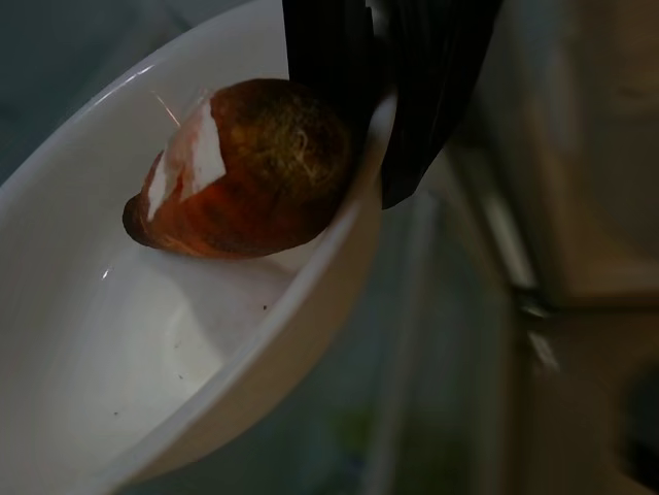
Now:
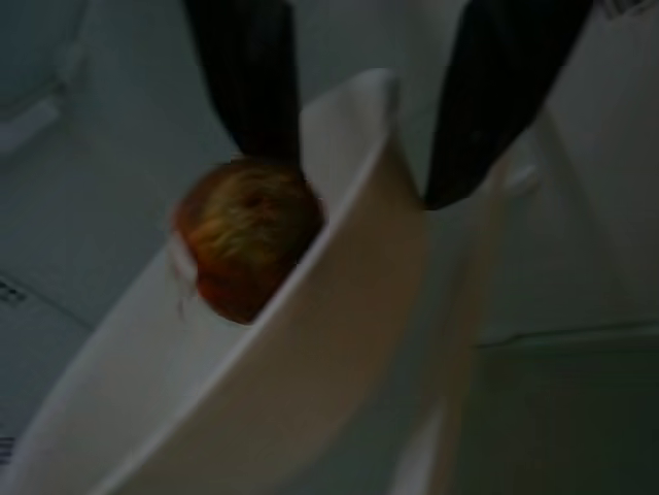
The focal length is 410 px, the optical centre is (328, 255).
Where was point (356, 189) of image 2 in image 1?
moved
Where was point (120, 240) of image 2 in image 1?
out of view
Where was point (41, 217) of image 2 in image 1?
out of view
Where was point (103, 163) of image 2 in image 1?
out of view
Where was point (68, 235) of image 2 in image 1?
out of view
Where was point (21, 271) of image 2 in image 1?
out of view
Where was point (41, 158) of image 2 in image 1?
out of view
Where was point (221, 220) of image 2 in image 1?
moved
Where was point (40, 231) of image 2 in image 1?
out of view
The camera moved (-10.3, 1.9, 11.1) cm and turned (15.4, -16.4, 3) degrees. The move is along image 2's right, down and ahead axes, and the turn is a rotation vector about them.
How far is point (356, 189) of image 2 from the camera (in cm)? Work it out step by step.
Match in image 1: it moved, so can't triangulate
Estimated depth ~ 7.4 cm
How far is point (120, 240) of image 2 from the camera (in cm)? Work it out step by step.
Match in image 1: out of view, so can't triangulate
Estimated depth ~ 34.6 cm
